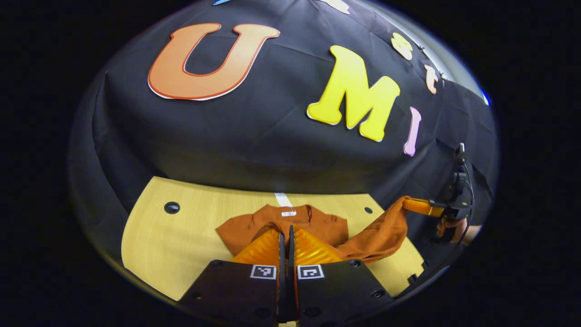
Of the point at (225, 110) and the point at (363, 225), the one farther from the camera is the point at (363, 225).
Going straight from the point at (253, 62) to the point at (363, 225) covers 703 mm.
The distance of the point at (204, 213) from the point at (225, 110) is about 322 mm.
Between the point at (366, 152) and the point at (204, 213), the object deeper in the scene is the point at (366, 152).
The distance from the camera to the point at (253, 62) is 259 mm.
